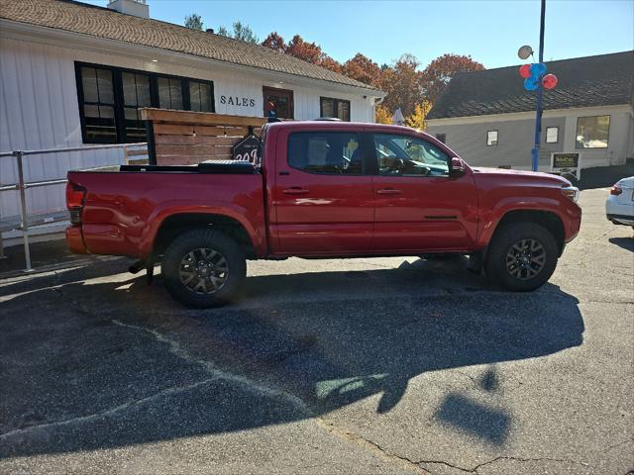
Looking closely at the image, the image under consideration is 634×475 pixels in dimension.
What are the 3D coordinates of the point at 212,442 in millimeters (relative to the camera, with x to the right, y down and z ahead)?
(-624, 1228, 2717)

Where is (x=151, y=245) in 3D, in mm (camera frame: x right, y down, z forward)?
(-1721, 87, 4719)

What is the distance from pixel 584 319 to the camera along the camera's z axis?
4.77 m

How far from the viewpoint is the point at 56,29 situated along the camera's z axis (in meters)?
8.49

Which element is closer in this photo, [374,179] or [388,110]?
[374,179]

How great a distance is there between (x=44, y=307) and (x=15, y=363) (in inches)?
58.1

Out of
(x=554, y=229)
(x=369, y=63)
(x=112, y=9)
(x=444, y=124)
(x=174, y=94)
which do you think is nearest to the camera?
(x=554, y=229)

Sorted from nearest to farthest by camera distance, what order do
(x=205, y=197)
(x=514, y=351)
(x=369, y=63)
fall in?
1. (x=514, y=351)
2. (x=205, y=197)
3. (x=369, y=63)

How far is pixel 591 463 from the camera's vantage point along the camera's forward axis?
2557 mm

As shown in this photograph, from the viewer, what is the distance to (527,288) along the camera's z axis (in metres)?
5.55

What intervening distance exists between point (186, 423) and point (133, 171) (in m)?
2.98

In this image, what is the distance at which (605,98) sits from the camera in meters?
27.0

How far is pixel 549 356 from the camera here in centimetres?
385

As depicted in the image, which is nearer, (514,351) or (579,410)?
(579,410)

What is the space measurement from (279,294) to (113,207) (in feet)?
6.92

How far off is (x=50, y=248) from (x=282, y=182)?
562 centimetres

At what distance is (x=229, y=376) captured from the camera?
11.4ft

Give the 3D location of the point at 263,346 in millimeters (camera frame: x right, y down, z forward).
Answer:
(-474, 962, 3996)

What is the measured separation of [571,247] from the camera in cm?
836

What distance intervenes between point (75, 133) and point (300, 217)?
6.78 m

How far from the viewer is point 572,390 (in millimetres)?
3322

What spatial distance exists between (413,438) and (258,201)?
2.93 metres

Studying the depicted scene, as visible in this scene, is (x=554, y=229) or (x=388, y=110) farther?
(x=388, y=110)
